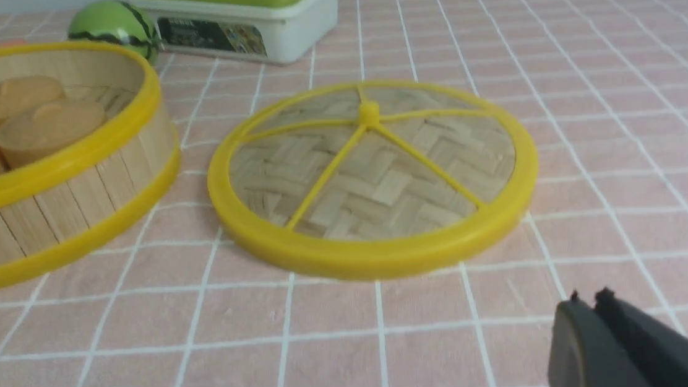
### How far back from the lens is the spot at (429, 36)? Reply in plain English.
Estimated at 0.588 metres.

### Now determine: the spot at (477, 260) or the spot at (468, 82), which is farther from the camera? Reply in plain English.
Looks like the spot at (468, 82).

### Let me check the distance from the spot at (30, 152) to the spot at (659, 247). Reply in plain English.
roughly 0.360 metres

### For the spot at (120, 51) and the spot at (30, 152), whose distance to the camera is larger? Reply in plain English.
My answer is the spot at (120, 51).

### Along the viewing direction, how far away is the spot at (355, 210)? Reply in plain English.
0.323 metres or so.

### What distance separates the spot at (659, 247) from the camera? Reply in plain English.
It's about 0.307 metres away.

